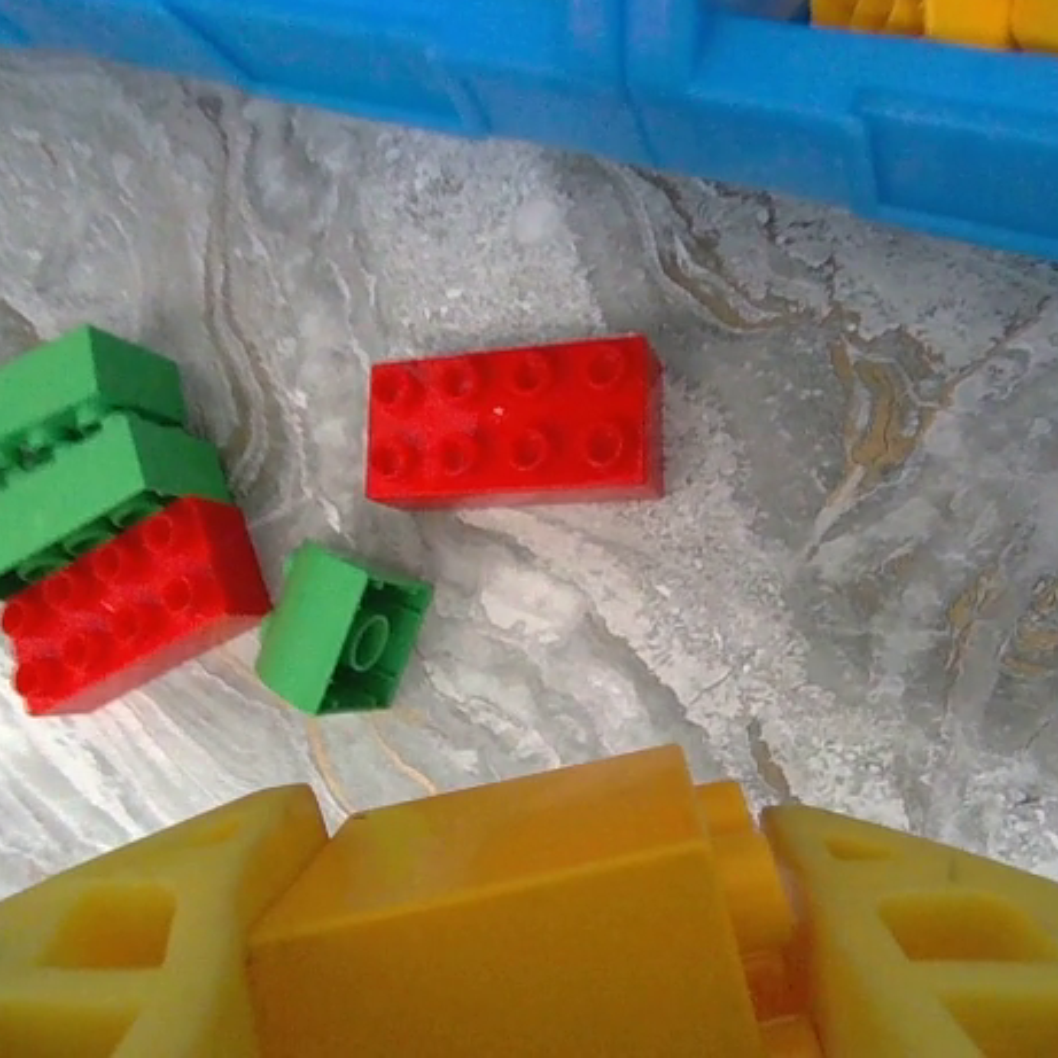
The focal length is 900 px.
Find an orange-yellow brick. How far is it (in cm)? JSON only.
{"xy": [492, 944], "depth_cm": 6.8}
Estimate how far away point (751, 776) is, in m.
0.182
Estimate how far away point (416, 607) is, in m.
0.207
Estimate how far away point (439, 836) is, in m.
0.084
